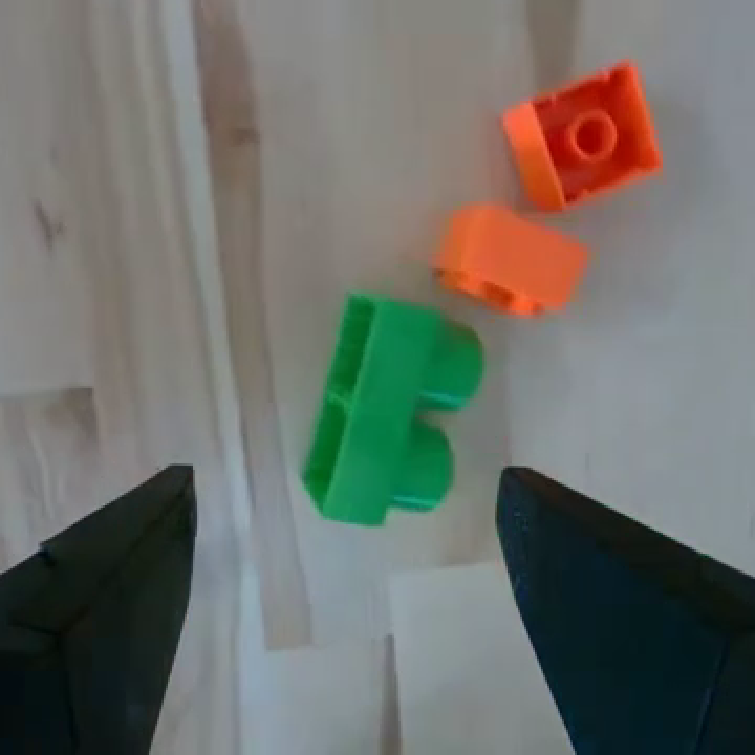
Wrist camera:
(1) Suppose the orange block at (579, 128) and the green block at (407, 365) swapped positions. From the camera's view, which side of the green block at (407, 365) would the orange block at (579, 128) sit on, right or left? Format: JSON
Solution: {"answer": "left"}
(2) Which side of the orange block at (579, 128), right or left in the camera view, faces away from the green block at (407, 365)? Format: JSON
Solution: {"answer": "right"}
